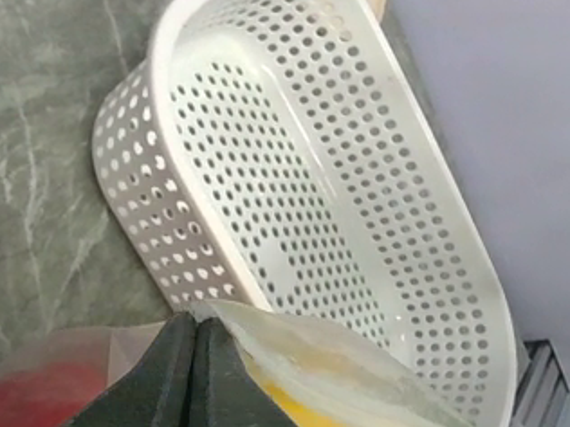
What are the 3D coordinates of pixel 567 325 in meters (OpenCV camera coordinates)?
(0.320, 0.128, 0.823)

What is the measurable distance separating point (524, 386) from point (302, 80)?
458mm

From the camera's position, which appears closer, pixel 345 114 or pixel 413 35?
pixel 345 114

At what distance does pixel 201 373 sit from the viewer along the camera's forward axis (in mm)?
106

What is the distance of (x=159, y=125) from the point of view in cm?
30.2

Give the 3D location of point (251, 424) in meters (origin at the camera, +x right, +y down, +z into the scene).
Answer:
(-0.004, 0.026, 0.087)

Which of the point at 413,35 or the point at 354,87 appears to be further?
the point at 413,35

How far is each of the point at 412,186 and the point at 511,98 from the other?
0.28m

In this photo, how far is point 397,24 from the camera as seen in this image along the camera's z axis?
0.73 meters

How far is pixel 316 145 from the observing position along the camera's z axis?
1.747ft

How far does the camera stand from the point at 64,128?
1.209ft

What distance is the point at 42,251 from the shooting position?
13.40 inches

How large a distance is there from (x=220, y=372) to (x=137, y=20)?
0.36 meters

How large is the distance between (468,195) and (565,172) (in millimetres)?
105

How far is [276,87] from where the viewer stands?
1.698 feet

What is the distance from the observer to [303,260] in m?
0.50

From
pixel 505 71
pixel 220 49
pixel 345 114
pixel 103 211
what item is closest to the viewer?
pixel 103 211

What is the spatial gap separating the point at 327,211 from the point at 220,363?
1.405ft

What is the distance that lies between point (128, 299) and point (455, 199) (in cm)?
26.1

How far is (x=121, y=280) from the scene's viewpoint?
0.38 m

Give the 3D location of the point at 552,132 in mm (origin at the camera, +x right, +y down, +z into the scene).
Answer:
(273, -82, 749)

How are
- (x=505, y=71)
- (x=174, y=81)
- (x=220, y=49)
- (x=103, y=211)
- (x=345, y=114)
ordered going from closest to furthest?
(x=103, y=211), (x=174, y=81), (x=220, y=49), (x=345, y=114), (x=505, y=71)

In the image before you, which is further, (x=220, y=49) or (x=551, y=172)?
(x=551, y=172)
